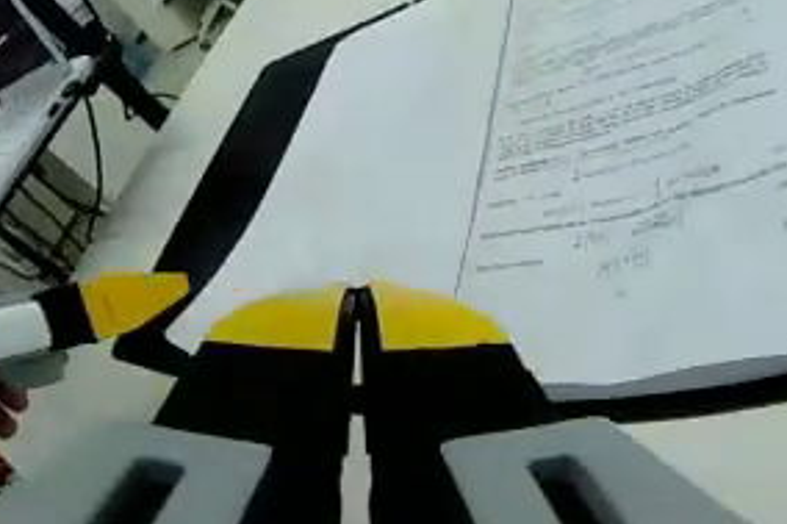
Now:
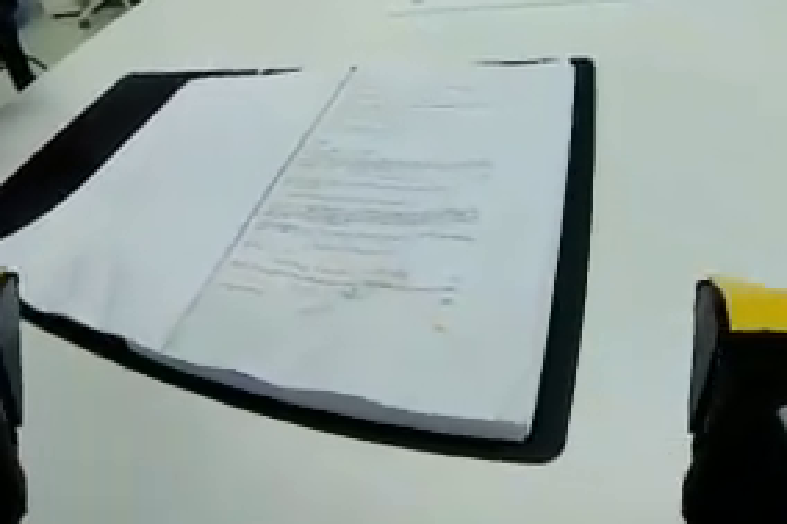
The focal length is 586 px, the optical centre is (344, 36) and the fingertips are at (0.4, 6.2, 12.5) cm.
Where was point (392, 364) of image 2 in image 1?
[756, 294]
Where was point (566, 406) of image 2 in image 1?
out of view
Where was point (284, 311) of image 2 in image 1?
[581, 276]
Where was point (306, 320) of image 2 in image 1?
[616, 276]
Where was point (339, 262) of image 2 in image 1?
[622, 184]
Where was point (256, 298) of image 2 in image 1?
[535, 271]
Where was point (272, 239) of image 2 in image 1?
[524, 187]
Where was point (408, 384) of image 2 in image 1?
out of view
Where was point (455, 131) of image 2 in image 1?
out of view
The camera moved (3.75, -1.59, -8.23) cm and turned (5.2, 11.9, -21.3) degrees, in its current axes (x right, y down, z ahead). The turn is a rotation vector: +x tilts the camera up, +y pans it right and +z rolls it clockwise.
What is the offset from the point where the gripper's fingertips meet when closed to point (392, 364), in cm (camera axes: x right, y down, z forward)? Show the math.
Match in image 1: (756, 294)
Lens distortion: too large to triangulate
Depth by eye ≈ 23.0 cm
Right of the camera ≈ 2.1 cm
Down from the camera ≈ 14.5 cm
Offset = (right, down, depth) - fingertips = (2.1, 14.5, 23.0) - (0.4, 6.2, 12.5) = (1.7, 8.3, 10.5) cm
Between the fingers? no
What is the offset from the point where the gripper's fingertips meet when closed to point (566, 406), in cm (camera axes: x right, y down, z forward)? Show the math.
Match in image 1: out of view, so can't triangulate
Depth by eye ≈ 19.6 cm
Right of the camera ≈ 9.2 cm
Down from the camera ≈ 15.4 cm
Offset = (right, down, depth) - fingertips = (9.2, 15.4, 19.6) - (0.4, 6.2, 12.5) = (8.8, 9.2, 7.1) cm
Between the fingers? no
